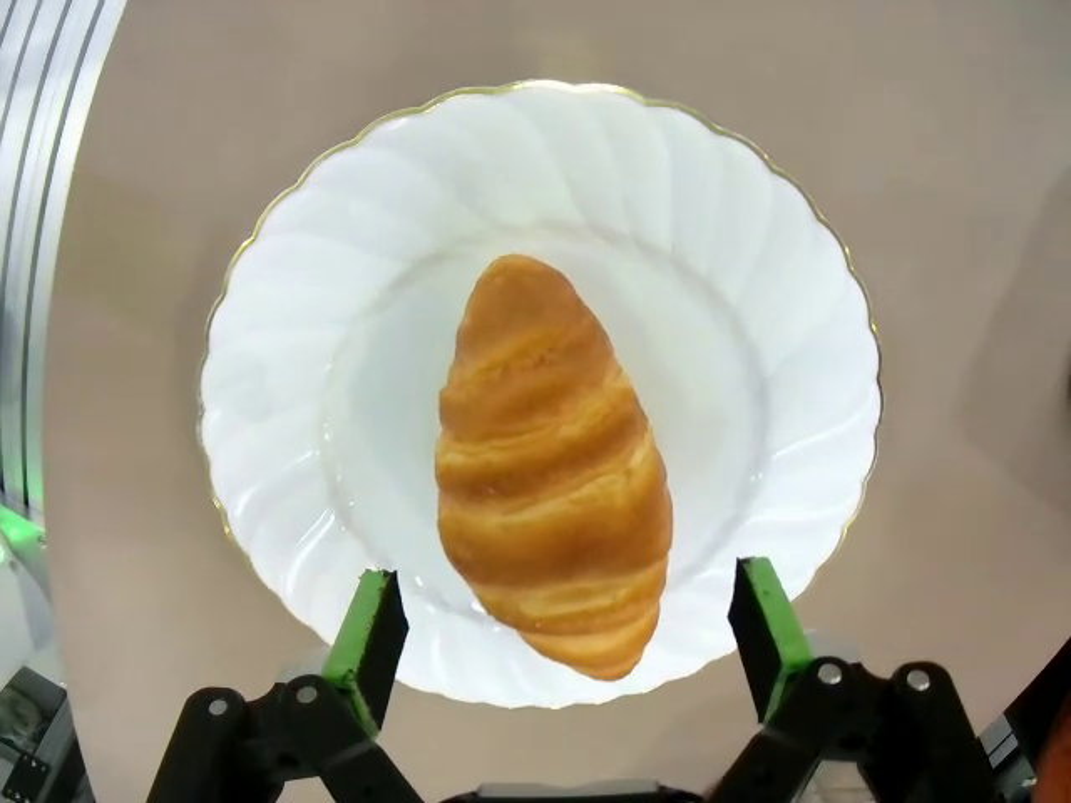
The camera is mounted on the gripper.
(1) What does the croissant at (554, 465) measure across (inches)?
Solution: 2.5 in.
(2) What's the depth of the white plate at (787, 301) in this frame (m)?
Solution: 0.165 m.
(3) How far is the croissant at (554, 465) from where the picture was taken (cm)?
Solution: 15.0 cm.
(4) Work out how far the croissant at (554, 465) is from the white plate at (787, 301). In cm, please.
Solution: 8.5 cm.
